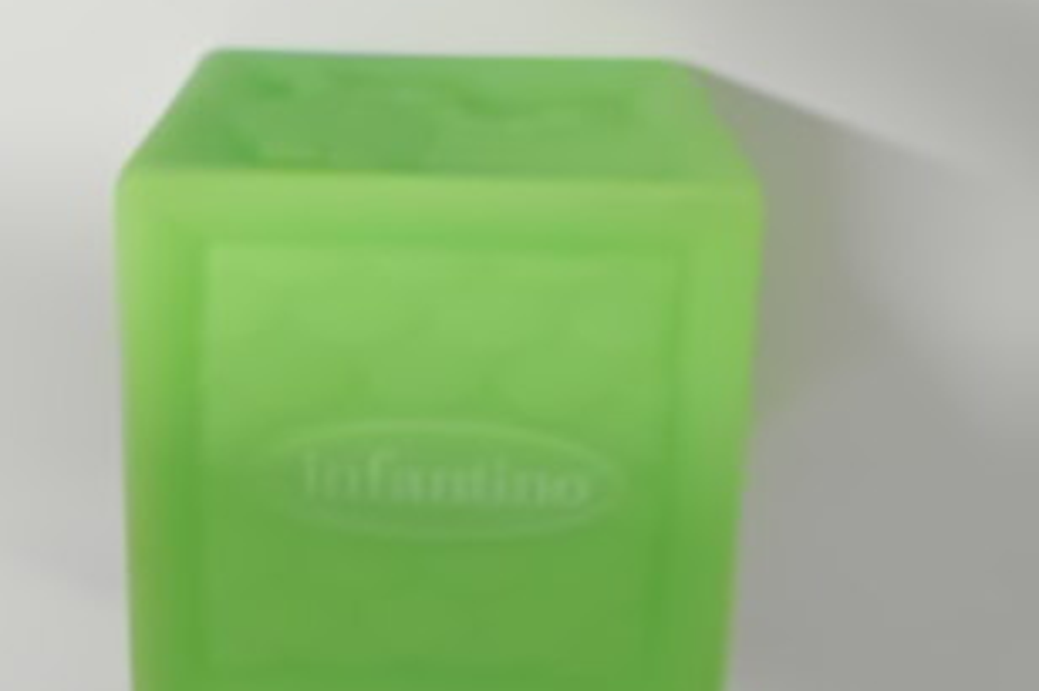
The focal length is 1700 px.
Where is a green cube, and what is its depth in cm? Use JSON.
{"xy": [440, 291], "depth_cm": 14.3}
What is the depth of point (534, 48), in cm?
19.1
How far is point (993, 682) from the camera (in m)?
0.213
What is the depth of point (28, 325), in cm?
19.9
